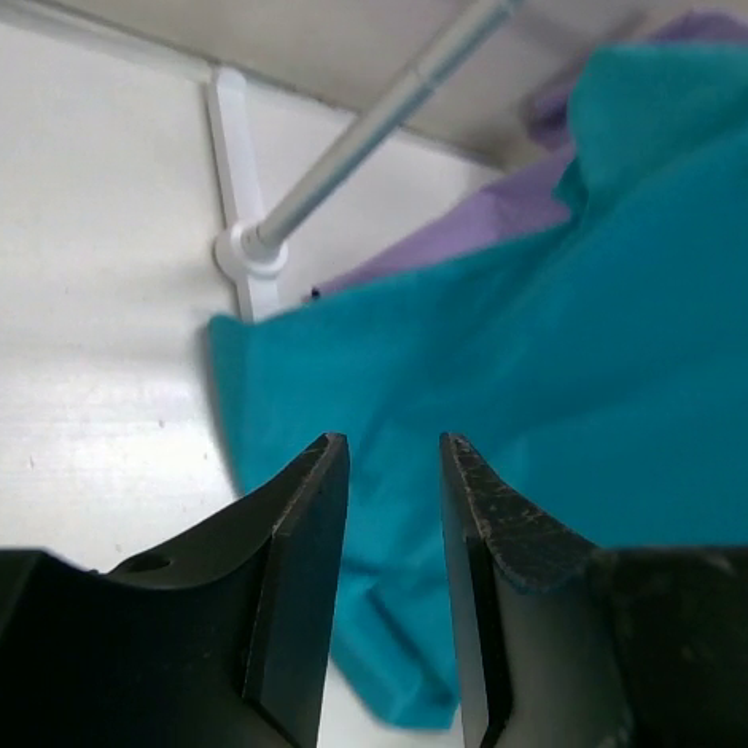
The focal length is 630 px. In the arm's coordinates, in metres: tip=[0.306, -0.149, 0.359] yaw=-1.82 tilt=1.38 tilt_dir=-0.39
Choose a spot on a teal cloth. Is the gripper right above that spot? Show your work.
Teal cloth: pixel (670, 365)
Going straight down, the gripper lands at: (95, 584)
Offset right in the picture ≈ 0.302 m
Offset up in the picture ≈ 0.144 m
Picture right, in the arm's axes = (cos(yaw), sin(yaw)) = (cos(-1.82), sin(-1.82)) = (-0.247, -0.969)
Picture up, in the arm's axes = (-sin(yaw), cos(yaw)) = (0.969, -0.247)
Move = offset right × picture right + offset up × picture up = 0.302 × (-0.247, -0.969) + 0.144 × (0.969, -0.247) = (0.065, -0.328) m
Goal = tip + move = (0.306, -0.149) + (0.065, -0.328) = (0.371, -0.477) m
Length of the move = √(0.065² + (-0.328)²) = 0.334 m
Lined up (within 0.02 m)? 0.334 ≥ 0.02, so no
